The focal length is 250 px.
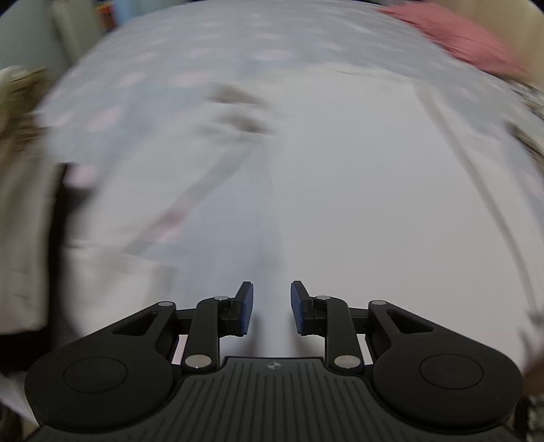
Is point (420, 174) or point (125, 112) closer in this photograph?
point (420, 174)

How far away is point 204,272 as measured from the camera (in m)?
0.240

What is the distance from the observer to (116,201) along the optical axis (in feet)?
0.921

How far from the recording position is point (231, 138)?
1.073ft

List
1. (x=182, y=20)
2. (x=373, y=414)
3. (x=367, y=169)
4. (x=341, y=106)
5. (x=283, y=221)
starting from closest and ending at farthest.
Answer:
(x=373, y=414), (x=283, y=221), (x=367, y=169), (x=341, y=106), (x=182, y=20)

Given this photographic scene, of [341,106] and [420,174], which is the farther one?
[341,106]

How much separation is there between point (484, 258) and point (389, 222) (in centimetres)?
15.1

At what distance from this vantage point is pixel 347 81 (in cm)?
41.6

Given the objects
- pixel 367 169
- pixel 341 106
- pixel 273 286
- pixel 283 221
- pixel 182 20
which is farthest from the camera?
pixel 182 20

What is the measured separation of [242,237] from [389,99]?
376mm

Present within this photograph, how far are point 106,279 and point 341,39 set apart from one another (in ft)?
2.530

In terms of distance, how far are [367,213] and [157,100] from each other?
15.63 inches

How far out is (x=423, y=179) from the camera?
0.300 meters

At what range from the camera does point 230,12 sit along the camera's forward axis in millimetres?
718

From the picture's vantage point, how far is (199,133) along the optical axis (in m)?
0.334

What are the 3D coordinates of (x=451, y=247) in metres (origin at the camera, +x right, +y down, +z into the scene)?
(0.213, 0.024, 0.251)

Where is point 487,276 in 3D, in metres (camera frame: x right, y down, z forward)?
(0.268, 0.063, 0.230)

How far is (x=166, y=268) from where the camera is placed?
0.241m

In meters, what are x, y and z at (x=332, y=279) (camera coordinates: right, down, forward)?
(0.056, 0.051, 0.235)

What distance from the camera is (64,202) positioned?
9.43 inches

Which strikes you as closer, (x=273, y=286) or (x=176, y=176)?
(x=273, y=286)

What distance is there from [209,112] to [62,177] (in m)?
0.239

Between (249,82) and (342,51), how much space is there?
0.295 meters
